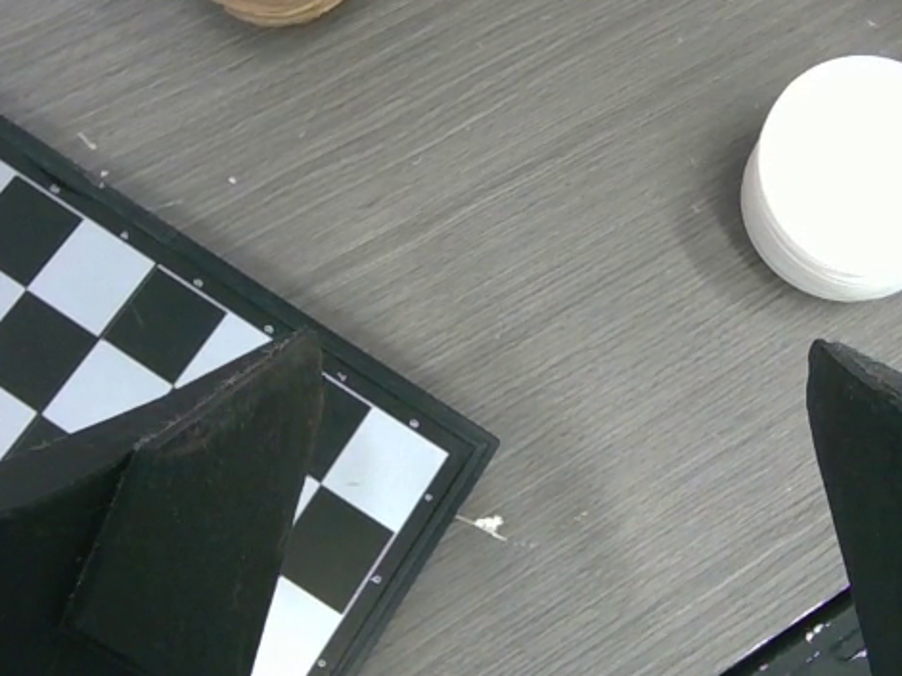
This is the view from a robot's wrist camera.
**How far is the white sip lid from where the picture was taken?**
Approximately 33.2 cm

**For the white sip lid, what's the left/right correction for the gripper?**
11.7 cm to the right

